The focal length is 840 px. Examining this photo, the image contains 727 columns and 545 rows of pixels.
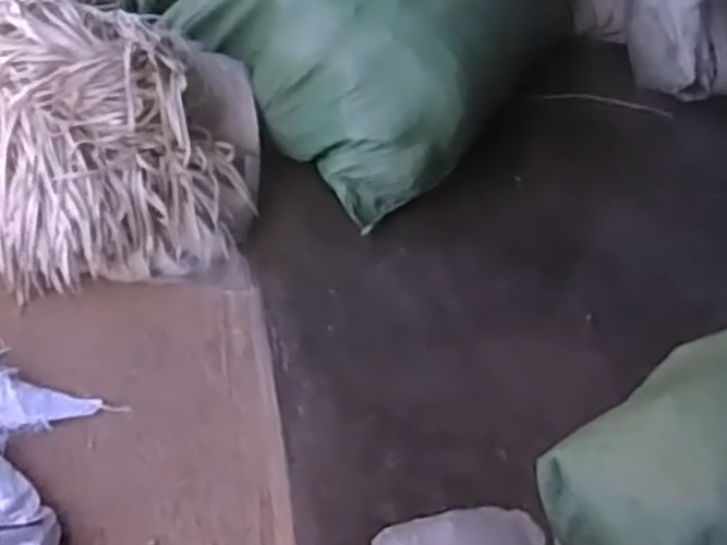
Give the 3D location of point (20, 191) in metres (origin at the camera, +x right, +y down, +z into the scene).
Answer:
(-0.499, -0.120, 1.233)

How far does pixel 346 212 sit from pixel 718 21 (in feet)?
4.002

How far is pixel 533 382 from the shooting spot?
1320mm

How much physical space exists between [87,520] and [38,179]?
496 millimetres

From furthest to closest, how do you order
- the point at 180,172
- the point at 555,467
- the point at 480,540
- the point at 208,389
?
the point at 180,172 > the point at 208,389 > the point at 555,467 > the point at 480,540

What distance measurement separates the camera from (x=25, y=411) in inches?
44.91

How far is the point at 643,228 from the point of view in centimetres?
161.0

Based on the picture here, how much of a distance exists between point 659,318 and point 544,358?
0.306 meters

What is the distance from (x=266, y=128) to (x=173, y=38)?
22.4 centimetres

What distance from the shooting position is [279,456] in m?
1.135

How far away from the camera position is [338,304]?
1349 mm

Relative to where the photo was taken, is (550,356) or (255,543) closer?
(255,543)

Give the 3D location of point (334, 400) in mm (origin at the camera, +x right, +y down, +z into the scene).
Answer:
(-40, 177, 1187)

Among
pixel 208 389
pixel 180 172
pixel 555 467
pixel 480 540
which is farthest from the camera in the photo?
pixel 180 172

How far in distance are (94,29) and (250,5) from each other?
0.299 metres

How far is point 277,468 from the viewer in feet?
3.678

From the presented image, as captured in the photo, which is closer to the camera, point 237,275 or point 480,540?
point 480,540

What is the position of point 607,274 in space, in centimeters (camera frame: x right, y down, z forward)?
(46.9, 0.2, 160.2)

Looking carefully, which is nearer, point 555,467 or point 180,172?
point 555,467

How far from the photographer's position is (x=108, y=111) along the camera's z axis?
1.281 metres

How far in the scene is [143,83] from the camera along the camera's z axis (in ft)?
4.279

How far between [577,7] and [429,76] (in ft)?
3.312

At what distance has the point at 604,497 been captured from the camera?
35.56 inches
